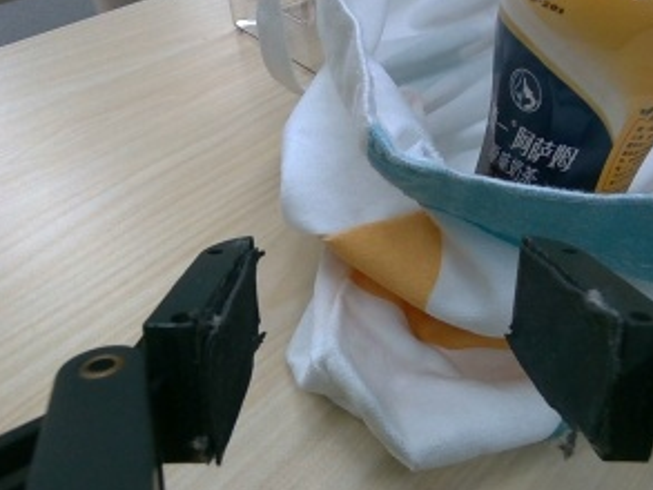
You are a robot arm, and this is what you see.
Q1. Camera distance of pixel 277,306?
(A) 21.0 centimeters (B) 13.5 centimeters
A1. A

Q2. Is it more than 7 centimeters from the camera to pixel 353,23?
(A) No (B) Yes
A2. B

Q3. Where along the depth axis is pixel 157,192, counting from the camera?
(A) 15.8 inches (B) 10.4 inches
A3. B

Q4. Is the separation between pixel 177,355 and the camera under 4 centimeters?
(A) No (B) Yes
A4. A

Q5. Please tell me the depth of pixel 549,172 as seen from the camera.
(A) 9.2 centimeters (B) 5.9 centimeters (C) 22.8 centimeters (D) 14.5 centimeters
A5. D

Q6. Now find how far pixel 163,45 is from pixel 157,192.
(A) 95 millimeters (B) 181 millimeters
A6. B

